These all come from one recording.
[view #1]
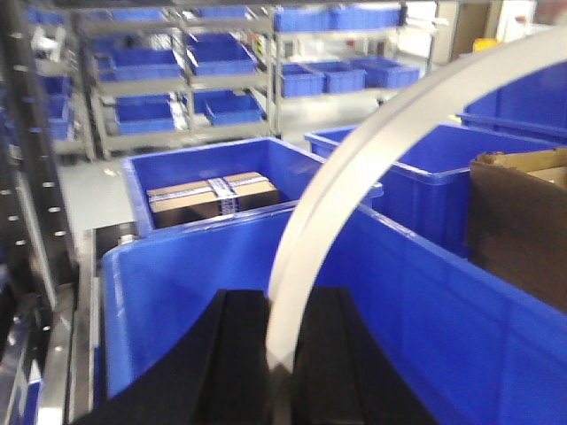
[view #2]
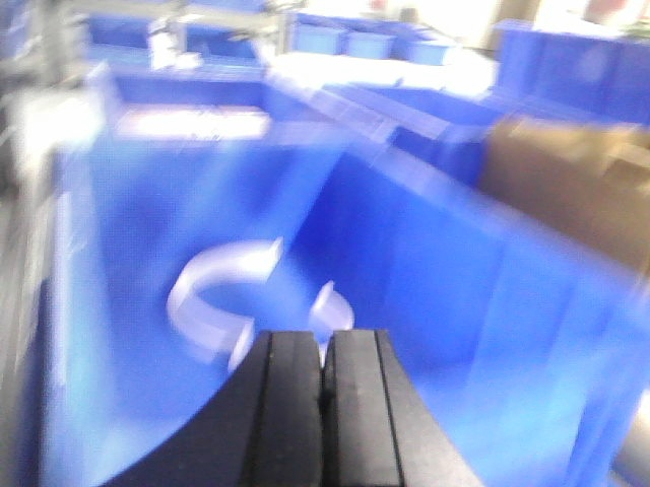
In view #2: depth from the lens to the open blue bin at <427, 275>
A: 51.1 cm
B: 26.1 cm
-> A
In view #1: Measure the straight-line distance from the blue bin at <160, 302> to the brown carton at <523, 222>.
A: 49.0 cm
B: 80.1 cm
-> A
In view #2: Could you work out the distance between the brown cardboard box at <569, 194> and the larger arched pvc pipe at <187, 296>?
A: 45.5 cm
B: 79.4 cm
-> A
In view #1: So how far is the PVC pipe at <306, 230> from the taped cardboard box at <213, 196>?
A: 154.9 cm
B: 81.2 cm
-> B
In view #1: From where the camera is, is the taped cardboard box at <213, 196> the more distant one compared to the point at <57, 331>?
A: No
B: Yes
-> B
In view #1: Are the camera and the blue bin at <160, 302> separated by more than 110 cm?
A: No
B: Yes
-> A
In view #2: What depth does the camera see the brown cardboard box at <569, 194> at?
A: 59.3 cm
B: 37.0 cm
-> A
